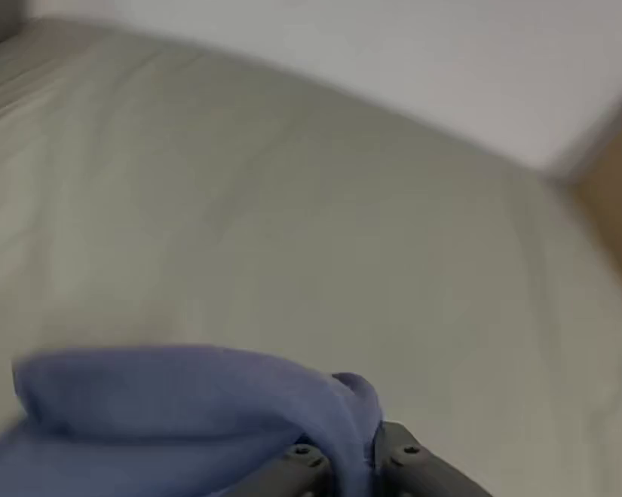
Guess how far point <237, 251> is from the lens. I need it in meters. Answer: 0.480 meters
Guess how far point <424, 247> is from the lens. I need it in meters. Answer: 0.611 meters
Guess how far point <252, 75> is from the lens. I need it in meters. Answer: 0.843 meters
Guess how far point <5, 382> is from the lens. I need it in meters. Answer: 0.289 meters
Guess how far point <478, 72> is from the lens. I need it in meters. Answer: 0.886 meters
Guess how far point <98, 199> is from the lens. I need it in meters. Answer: 0.463 meters
